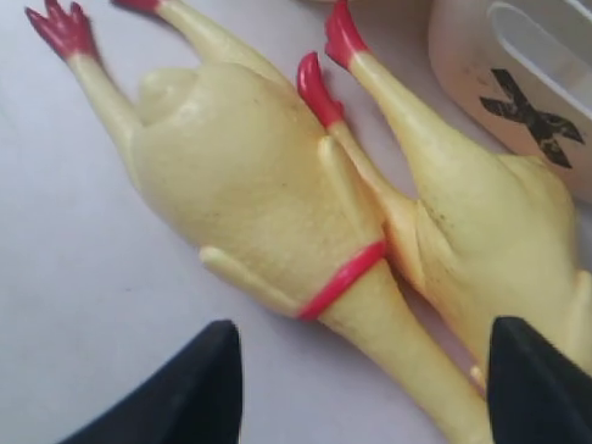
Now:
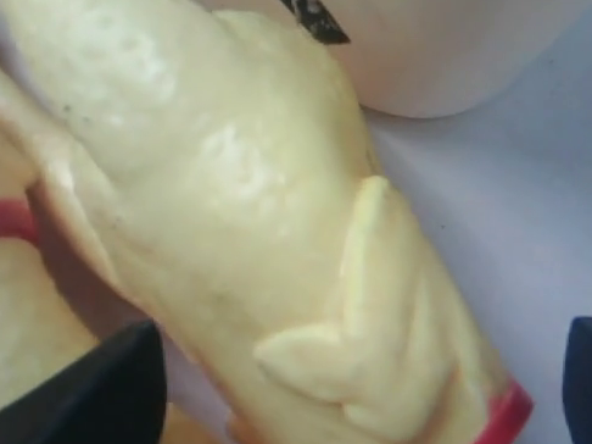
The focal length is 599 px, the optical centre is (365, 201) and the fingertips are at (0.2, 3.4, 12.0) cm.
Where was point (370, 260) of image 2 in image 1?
[583, 322]
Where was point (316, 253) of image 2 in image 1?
[556, 312]
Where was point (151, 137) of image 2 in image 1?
[483, 240]
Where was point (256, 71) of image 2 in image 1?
[535, 213]
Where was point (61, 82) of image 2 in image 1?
[441, 203]
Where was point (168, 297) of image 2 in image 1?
[468, 309]
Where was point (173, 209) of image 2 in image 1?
[486, 275]
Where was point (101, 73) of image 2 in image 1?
[463, 205]
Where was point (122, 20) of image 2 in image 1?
[477, 181]
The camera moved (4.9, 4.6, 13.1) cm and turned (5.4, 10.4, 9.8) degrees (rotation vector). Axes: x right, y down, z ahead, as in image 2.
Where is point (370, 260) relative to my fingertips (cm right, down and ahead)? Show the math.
Same point in image 1: (583, 322)
Lens distortion: small
Without the rotation = (583, 322) rotated by (-5.4, -10.4, -9.8) degrees = (491, 345)
Shift in x = 491 − 370 = 121 px
Pixels from centre = 491 − 365 = 126 px
Depth = (focal length × move right − pixels from centre × move ahead) / shift = (599 × 4.9 − 126 × 13.1) / 121 = (2935.1 − 1650.6) / 121 = 1284.5 / 121 = 10.6 cm
Right of the camera = (x − centre x) × depth / focal length = (370 − 365) × 10.6 / 599 = 0.1 cm
Down from the camera = (y − centre y) × depth / focal length = (260 − 201) × 10.6 / 599 = 1.0 cm
From the fingertips = (right, down, depth) − fingertips = (0.1, 1.0, 10.6) − (0.2, 3.4, 12.0) = (-0.1, -2.4, -1.4) cm
Is that point where the fingertips would close? no
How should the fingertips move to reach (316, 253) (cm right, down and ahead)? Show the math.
Same point in image 1: (556, 312)
Lens distortion: small
Without the rotation = (556, 312) rotated by (-5.4, -10.4, -9.8) degrees = (465, 341)
Shift in x = 465 − 316 = 149 px
Pixels from centre = 465 − 365 = 100 px
Depth = (focal length × move right − pixels from centre × move ahead) / shift = (599 × 4.9 − 100 × 13.1) / 149 = (2935.1 − 1310) / 149 = 1625.1 / 149 = 10.9 cm
Right of the camera = (x − centre x) × depth / focal length = (316 − 365) × 10.9 / 599 = -0.9 cm
Down from the camera = (y − centre y) × depth / focal length = (253 − 201) × 10.9 / 599 = 0.9 cm
From the fingertips = (right, down, depth) − fingertips = (-0.9, 0.9, 10.9) − (0.2, 3.4, 12.0) = (-1.1, -2.5, -1.1) cm
Is that point where the fingertips would close? no
